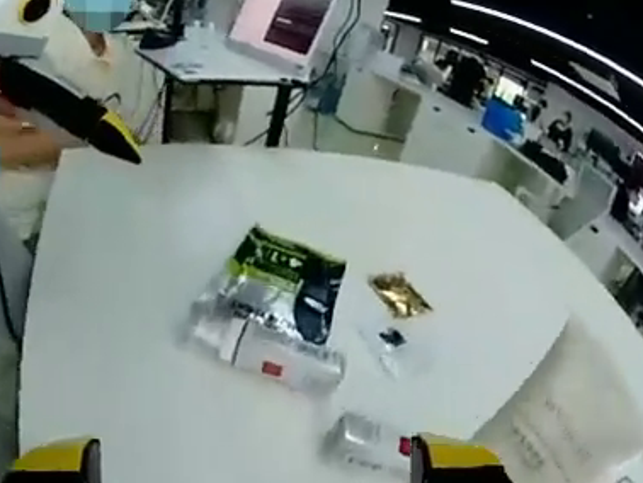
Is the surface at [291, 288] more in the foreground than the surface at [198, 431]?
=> no
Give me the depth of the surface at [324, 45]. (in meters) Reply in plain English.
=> The camera sees the surface at [324, 45] at a depth of 0.631 metres.
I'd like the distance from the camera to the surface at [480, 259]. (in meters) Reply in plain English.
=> The surface at [480, 259] is at a depth of 0.567 metres.
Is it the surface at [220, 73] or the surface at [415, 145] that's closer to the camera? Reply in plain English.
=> In this photo, of the surface at [220, 73] and the surface at [415, 145], the one closer to the camera is the surface at [220, 73].
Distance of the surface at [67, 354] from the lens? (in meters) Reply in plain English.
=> Measured from the camera, the surface at [67, 354] is 0.212 metres away.
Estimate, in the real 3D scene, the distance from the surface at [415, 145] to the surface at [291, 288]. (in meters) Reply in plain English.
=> Going straight from the surface at [415, 145] to the surface at [291, 288] covers 2.847 metres.
